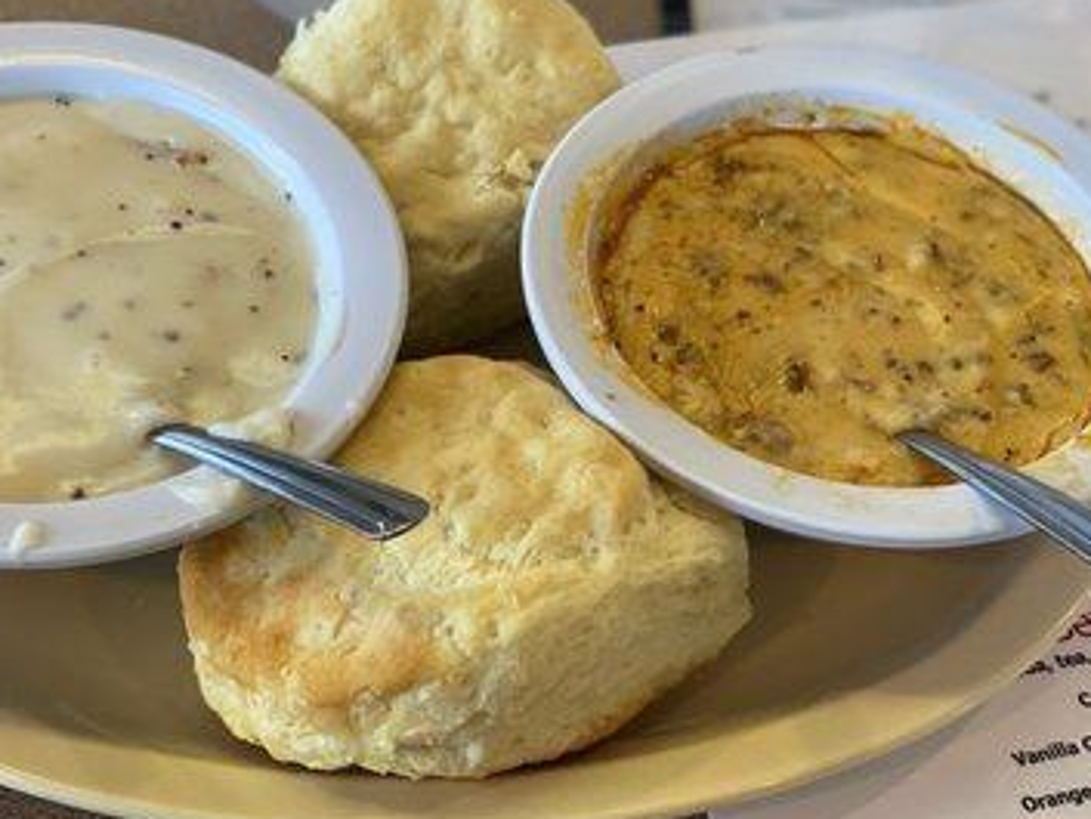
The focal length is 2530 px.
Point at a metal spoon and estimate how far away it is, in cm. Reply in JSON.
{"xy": [301, 480], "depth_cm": 41.3}
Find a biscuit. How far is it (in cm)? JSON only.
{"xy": [465, 591], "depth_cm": 41.4}
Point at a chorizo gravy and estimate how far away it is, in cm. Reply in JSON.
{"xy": [848, 298], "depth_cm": 47.5}
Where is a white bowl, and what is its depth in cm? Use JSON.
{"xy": [987, 140], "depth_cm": 50.1}
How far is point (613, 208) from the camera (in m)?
0.48
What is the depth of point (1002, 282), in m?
0.48
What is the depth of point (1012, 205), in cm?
49.7
